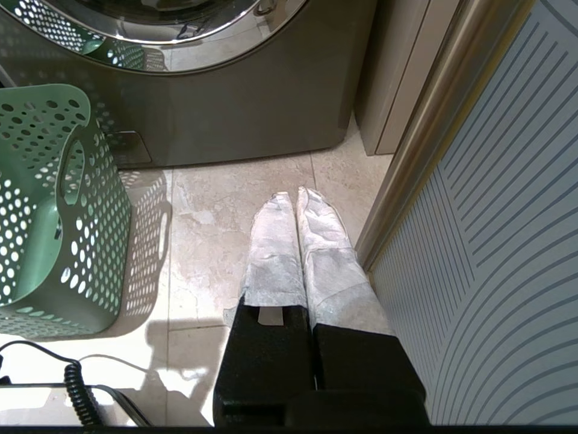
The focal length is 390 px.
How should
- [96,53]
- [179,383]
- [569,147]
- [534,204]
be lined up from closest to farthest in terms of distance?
1. [569,147]
2. [534,204]
3. [96,53]
4. [179,383]

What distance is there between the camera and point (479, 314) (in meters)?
0.36

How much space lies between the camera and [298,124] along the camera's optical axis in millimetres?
833

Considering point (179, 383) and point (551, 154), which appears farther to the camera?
point (179, 383)

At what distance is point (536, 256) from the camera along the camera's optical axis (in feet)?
0.91

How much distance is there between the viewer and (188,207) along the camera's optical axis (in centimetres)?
86.7

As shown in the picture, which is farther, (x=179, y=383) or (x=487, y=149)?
(x=179, y=383)

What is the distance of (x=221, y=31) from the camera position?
601 mm

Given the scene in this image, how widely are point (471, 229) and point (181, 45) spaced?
1.674 ft

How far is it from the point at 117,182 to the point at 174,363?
36.0 centimetres

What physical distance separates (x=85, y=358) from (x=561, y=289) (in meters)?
0.75

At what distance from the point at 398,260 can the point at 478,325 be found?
0.19m

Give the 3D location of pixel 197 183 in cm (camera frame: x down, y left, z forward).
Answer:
(-7.9, 21.4, 89.7)

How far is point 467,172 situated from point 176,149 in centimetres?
64.7

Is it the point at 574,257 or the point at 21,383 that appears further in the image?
the point at 21,383

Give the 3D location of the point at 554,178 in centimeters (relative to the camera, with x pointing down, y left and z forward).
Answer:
(-2.5, -16.8, 25.5)

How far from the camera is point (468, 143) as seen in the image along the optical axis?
34.8 cm

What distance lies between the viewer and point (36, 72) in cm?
64.5

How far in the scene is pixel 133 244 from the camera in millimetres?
825

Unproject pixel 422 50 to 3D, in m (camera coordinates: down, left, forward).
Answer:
(-0.288, -0.231, 0.684)

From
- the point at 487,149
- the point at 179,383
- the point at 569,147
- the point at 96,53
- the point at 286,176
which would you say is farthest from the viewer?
the point at 286,176

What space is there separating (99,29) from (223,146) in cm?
34.5

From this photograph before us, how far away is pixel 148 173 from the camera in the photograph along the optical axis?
0.91 metres
